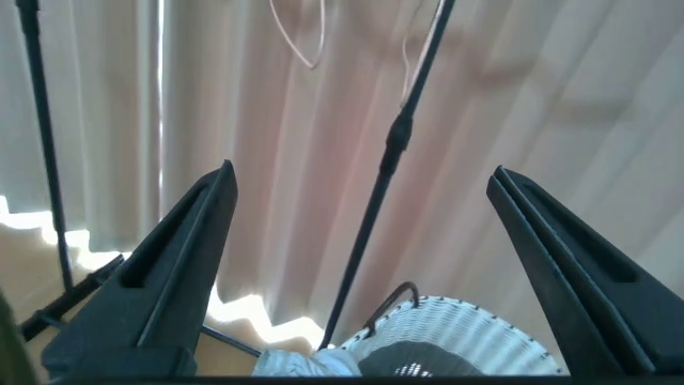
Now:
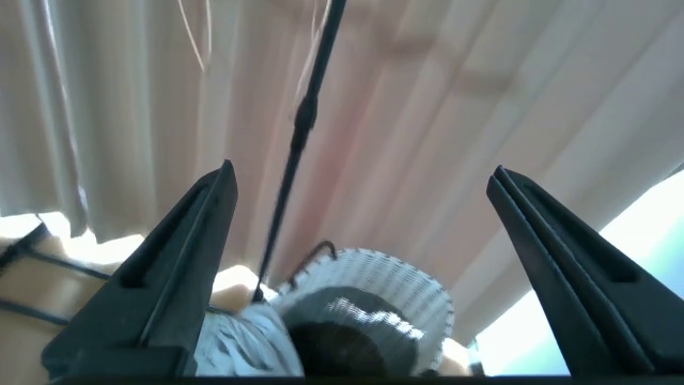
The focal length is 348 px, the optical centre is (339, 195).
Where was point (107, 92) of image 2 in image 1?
[199, 125]
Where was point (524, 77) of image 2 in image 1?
[637, 105]
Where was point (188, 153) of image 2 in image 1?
[265, 187]
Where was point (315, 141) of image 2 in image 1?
[396, 177]
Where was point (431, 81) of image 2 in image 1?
[526, 111]
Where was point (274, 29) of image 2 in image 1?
[362, 60]
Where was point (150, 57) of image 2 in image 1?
[242, 89]
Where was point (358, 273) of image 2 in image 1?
[440, 327]
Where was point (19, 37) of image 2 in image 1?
[135, 76]
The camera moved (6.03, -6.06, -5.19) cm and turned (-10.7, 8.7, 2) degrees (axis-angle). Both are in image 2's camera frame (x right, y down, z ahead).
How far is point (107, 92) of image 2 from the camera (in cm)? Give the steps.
Match in image 1: (199, 125)
Lens distortion: small
With the camera's turn undone = (199, 125) rotated by (10.7, -8.7, -2) degrees = (118, 52)
Disparity in y = 52 - 92 = -40 px
Pixels from centre = 52 - 195 = -143 px
Depth = (focal length * move down - pixels from centre * move ahead) / disparity = (348 * (-6.06) - (-143) * (-5.19)) / (-40) = (-2108.88 - 742.17) / (-40) = -2851.05 / (-40) = 71.3 cm
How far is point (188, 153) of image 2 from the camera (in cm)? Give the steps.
Match in image 1: (265, 187)
Lens distortion: small
With the camera's turn undone = (265, 187) rotated by (10.7, -8.7, -2) degrees = (204, 123)
Disparity in y = 123 - 153 = -30 px
Pixels from centre = 123 - 195 = -72 px
Depth = (focal length * move down - pixels from centre * move ahead) / disparity = (348 * (-6.06) - (-72) * (-5.19)) / (-30) = (-2108.88 - 373.68) / (-30) = -2482.56 / (-30) = 82.8 cm
